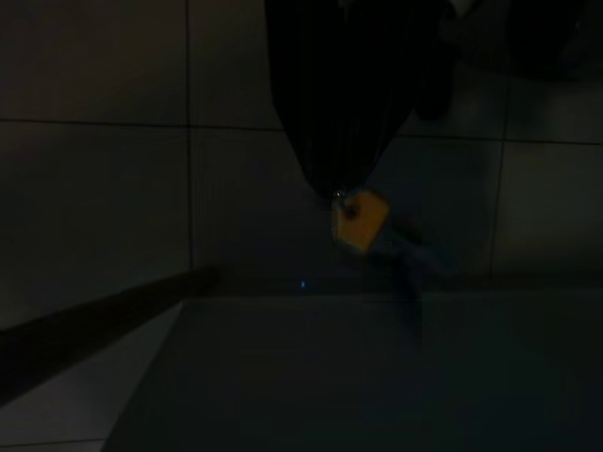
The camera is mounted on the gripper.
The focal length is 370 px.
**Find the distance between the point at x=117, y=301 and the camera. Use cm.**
38.3cm

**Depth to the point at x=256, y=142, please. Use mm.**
652mm

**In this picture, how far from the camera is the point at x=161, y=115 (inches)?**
25.5in

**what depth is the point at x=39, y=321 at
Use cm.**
29.0cm

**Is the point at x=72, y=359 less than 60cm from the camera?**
yes

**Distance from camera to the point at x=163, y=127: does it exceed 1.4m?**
no

